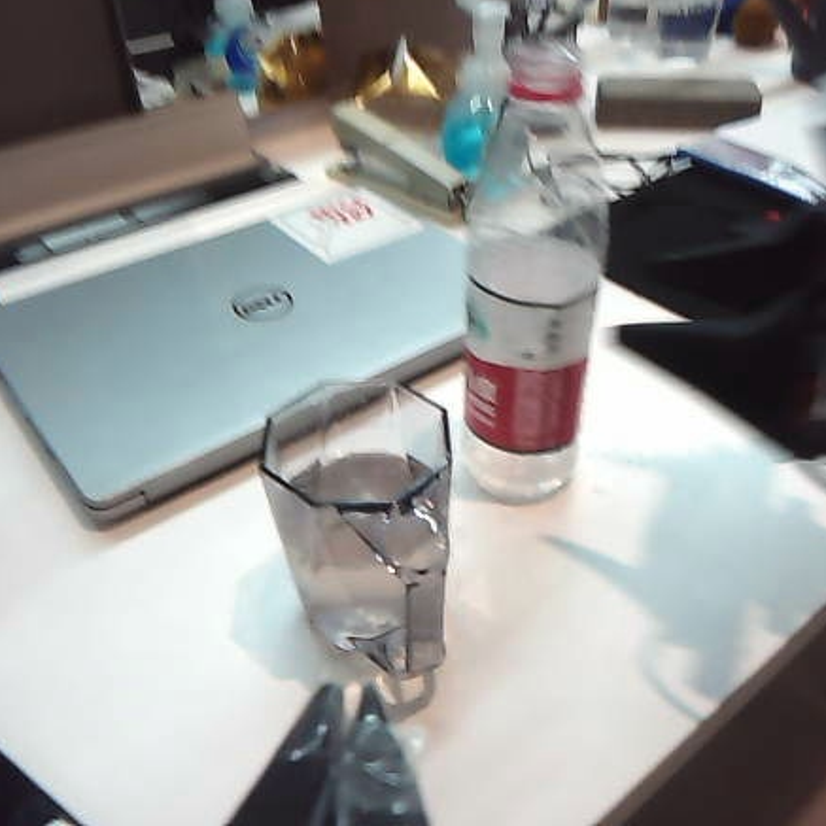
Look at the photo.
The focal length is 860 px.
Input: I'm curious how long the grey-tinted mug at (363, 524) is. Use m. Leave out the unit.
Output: 0.118
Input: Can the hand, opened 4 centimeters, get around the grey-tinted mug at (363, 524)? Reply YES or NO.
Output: NO.
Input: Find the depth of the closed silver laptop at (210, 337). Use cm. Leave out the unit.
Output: 54.5
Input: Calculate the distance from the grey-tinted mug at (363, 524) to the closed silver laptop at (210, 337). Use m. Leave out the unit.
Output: 0.268
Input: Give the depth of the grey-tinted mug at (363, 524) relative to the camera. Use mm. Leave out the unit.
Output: 316
